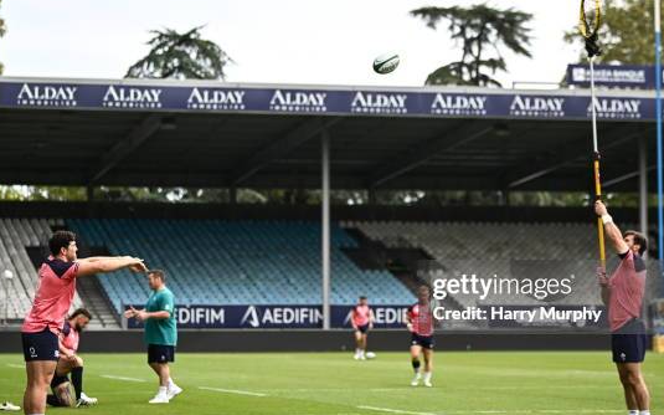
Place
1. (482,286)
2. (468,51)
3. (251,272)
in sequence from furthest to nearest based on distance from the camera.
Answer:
1. (468,51)
2. (251,272)
3. (482,286)

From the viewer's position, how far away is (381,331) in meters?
47.0

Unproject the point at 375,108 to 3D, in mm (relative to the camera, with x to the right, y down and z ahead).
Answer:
(1433, -3255, 45260)

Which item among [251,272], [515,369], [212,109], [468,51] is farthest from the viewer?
[468,51]

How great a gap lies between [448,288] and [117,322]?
35.9m

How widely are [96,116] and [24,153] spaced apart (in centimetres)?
948

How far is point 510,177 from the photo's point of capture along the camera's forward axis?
62254 mm

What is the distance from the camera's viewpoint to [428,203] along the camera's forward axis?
73567mm

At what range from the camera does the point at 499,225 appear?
61964 millimetres

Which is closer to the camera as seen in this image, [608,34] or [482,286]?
[482,286]

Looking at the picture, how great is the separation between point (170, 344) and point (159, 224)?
127 ft

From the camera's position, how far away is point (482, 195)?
7603 cm

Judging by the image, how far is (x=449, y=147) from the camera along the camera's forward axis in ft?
171

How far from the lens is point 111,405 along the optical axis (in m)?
19.7

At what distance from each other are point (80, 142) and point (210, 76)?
10753mm

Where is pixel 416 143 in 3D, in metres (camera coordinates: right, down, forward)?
(3.31, -2.50, 53.73)

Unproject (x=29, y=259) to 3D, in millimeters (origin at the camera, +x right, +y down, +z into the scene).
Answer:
(-11948, 2033, 54273)

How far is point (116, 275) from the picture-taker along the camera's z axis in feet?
175

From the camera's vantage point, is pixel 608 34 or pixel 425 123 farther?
pixel 608 34

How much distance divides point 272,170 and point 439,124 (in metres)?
12.8

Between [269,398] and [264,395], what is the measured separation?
0.68 m

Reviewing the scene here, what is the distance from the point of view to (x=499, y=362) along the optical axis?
3794 centimetres
